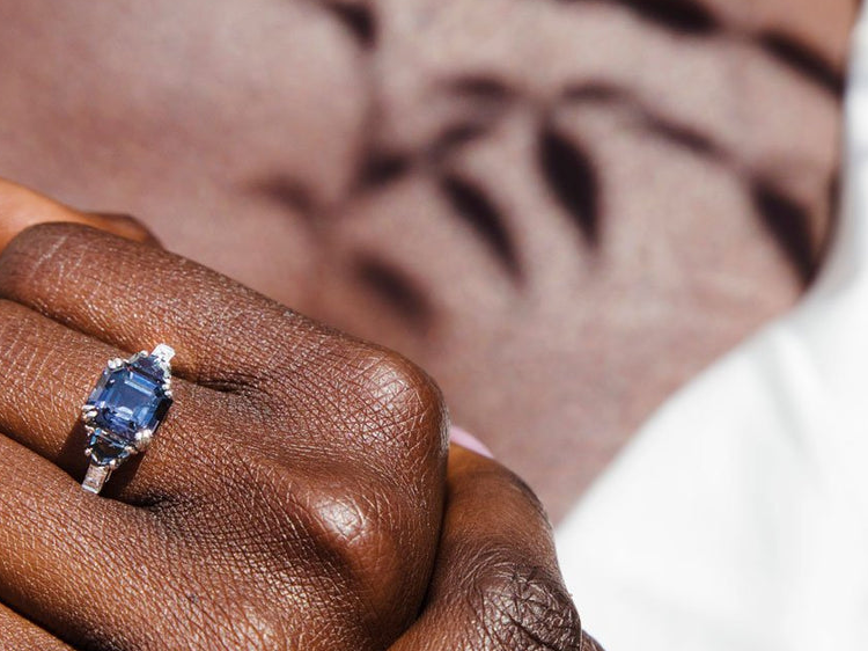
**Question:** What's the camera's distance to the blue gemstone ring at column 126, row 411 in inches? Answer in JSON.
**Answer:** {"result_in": 8.2}

